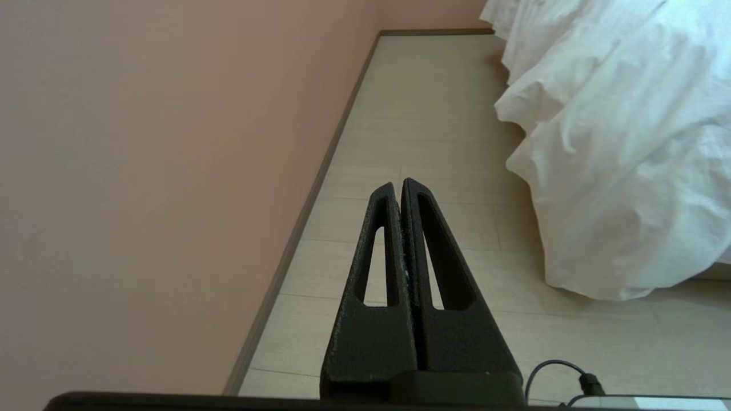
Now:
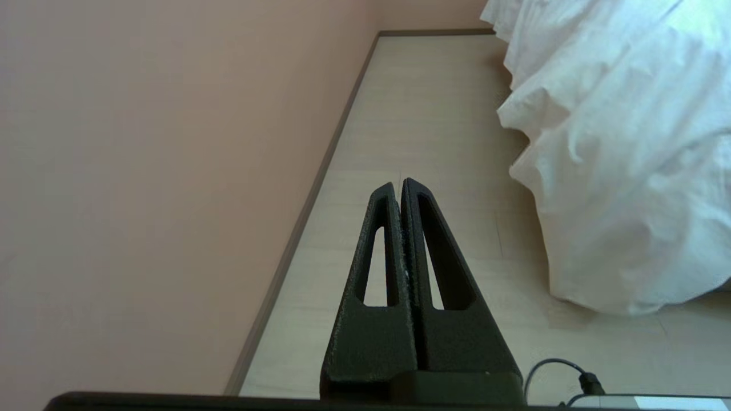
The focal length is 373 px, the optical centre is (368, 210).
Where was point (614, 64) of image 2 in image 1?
[605, 59]
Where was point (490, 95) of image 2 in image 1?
[488, 92]
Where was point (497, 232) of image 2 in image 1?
[495, 224]
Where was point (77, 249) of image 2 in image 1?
[99, 226]
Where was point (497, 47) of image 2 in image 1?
[496, 45]
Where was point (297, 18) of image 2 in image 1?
[300, 16]
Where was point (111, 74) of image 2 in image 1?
[130, 64]
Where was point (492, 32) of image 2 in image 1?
[491, 31]
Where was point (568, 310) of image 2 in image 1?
[563, 298]
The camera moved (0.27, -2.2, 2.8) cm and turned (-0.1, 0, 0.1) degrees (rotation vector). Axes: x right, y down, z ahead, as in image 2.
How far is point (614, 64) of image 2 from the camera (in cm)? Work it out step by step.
In image 1: (605, 59)
Lens distortion: small
With the camera's turn undone = (605, 59) rotated by (0.1, 0, -0.1) degrees = (605, 58)
Parallax in x = 605 − 614 = -9 px, too small to triangulate
Depth by eye ≈ 58.9 cm
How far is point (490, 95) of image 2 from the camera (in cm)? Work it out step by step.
In image 1: (488, 92)
Lens distortion: small
With the camera's turn undone = (488, 92) rotated by (0.1, 0, -0.1) degrees = (488, 91)
Parallax in y = 91 − 95 = -4 px, too small to triangulate
Depth by eye ≈ 179.4 cm
